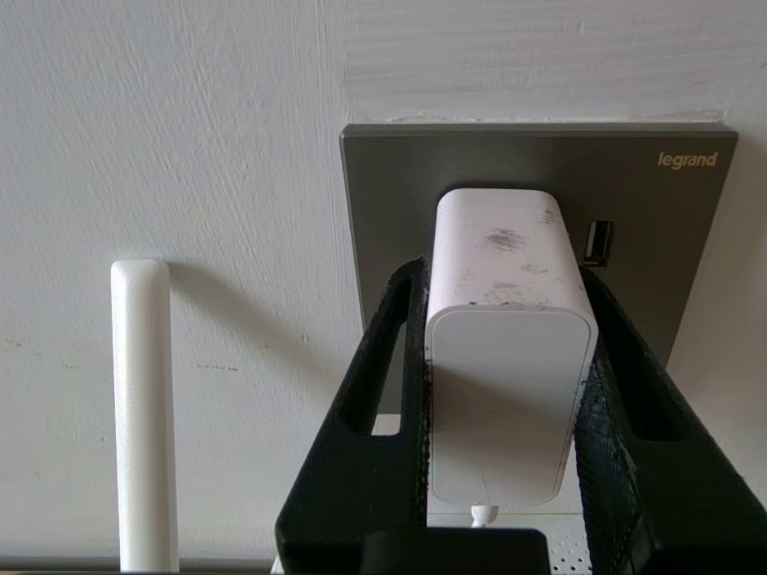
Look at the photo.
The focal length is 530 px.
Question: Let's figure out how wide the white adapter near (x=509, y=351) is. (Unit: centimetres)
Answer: Approximately 3.0cm.

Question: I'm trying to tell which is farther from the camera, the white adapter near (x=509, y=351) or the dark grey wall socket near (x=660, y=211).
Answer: The dark grey wall socket.

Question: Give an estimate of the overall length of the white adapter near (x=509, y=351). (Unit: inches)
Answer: Approximately 2.9in.

